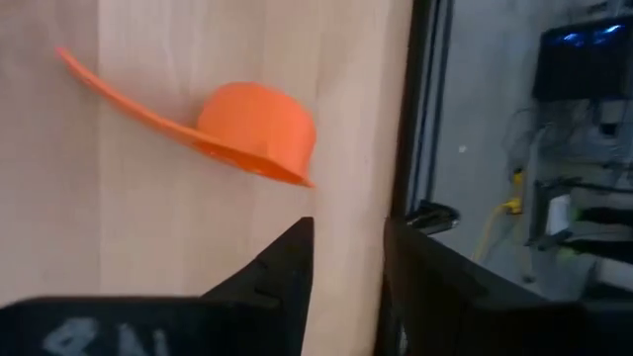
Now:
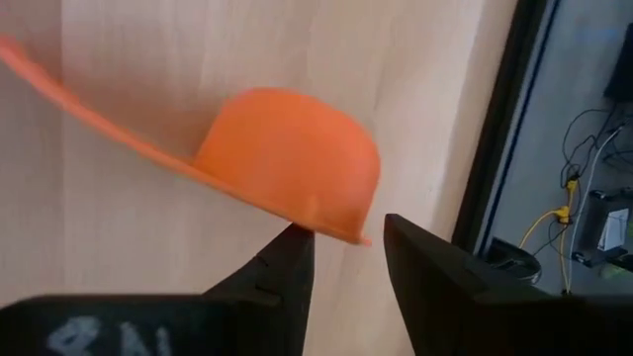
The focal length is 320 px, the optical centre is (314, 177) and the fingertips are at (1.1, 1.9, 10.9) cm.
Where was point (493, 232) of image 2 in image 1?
[419, 195]
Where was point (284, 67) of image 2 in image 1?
[248, 69]
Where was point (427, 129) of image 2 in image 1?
[357, 114]
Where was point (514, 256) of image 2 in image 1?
[439, 211]
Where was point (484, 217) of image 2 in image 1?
[409, 182]
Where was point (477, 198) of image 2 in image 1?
[402, 169]
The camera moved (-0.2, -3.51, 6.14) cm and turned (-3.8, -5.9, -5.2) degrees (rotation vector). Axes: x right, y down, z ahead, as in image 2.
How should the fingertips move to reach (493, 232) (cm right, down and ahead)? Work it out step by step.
Match in image 1: (419, 195)
Lens distortion: small
Corrected for the turn = (419, 195) rotated by (3.8, 5.9, 5.2) degrees = (455, 185)
Shift in y = 185 - 232 = -47 px
Pixels from centre = 185 - 177 = 8 px
Depth = (focal length × move down - pixels from centre × move ahead) / shift = (320 × (-3.51) - 8 × 6.14) / (-47) = (-1123.2 - 49.12) / (-47) = -1172.32 / (-47) = 24.9 cm
Right of the camera = (x - centre x) × depth / focal length = (493 - 314) × 24.9 / 320 = 13.9 cm
Down from the camera = (y - centre y) × depth / focal length = (232 - 177) × 24.9 / 320 = 4.3 cm
Offset = (right, down, depth) - fingertips = (13.9, 4.3, 24.9) - (1.1, 1.9, 10.9) = (12.8, 2.4, 14.0) cm
Is that point where the fingertips would close? no
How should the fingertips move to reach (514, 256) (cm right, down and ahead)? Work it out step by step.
Match in image 1: (439, 211)
Lens distortion: small
Corrected for the turn = (439, 211) rotated by (3.8, 5.9, 5.2) degrees = (475, 204)
Shift in y = 204 - 256 = -52 px
Pixels from centre = 204 - 177 = 27 px
Depth = (focal length × move down - pixels from centre × move ahead) / shift = (320 × (-3.51) - 27 × 6.14) / (-52) = (-1123.2 - 165.78) / (-52) = -1288.98 / (-52) = 24.8 cm
Right of the camera ≈ 15.7 cm
Down from the camera ≈ 6.2 cm
Offset = (right, down, depth) - fingertips = (15.7, 6.2, 24.8) - (1.1, 1.9, 10.9) = (14.6, 4.3, 13.9) cm
Is that point where the fingertips would close? no
